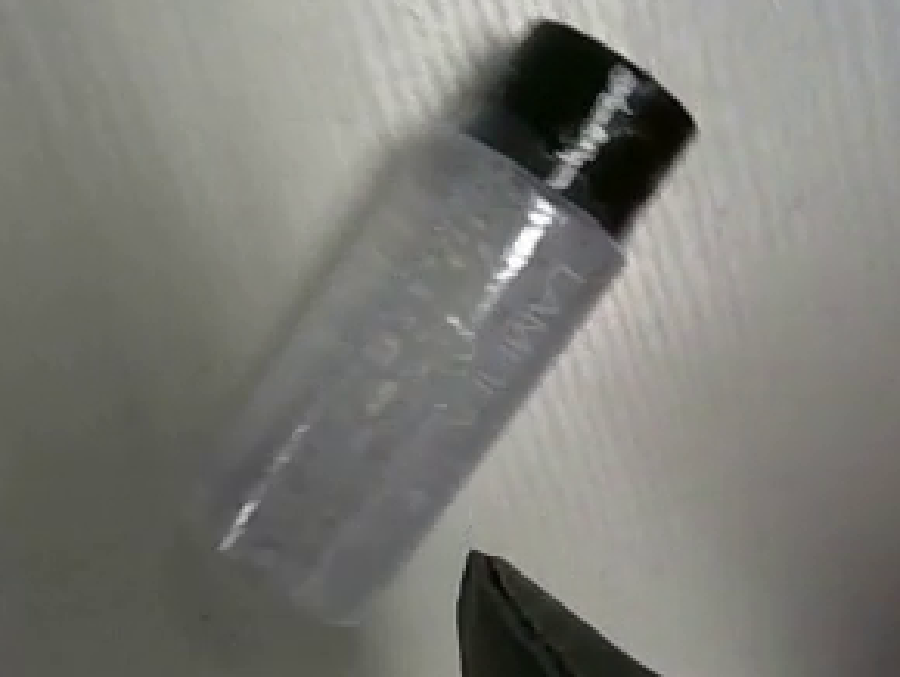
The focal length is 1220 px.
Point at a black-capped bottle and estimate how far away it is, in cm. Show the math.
Position in the image: (445, 352)
Opposite edges: (255, 574), (616, 53)
Size in the image = sqrt((616 - 255)**2 + (574 - 53)**2) = 634 px
True size ~ 9.5 cm
Distance from the camera = focal length * true size / size in the image = 1220 * 9.5 / 634 = 18.3 cm
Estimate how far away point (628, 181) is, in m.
0.169
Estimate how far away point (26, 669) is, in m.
0.219
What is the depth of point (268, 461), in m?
0.199
